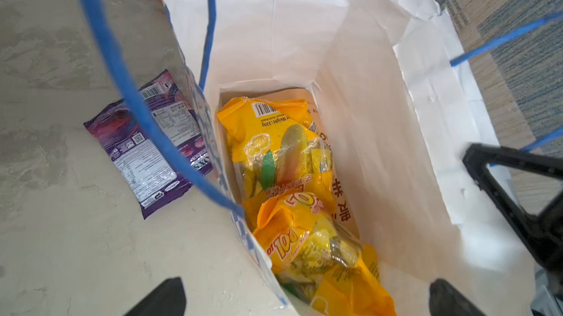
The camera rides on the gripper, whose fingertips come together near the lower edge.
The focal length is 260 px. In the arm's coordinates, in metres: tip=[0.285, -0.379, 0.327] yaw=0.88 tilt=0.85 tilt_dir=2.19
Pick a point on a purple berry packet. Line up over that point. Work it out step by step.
Purple berry packet: pixel (158, 185)
Going straight down, the gripper lands at: (241, 259)
Error right in the picture ≈ -0.119 m
Error up in the picture ≈ 0.091 m
Picture right, in the arm's axes = (cos(yaw), sin(yaw)) = (cos(0.88), sin(0.88)) = (0.637, 0.771)
Picture up, in the arm's axes = (-sin(yaw), cos(yaw)) = (-0.771, 0.637)
Move = error right * picture right + error up * picture up = -0.119 * (0.637, 0.771) + 0.091 * (-0.771, 0.637) = (-0.146, -0.034) m
New position = tip + move = (0.285, -0.379) + (-0.146, -0.034) = (0.139, -0.413) m
Distance to move = sqrt((-0.146)^2 + (-0.034)^2) = 0.150 m
Lined up before moving (within 0.02 m)? 0.150 >= 0.02, so no
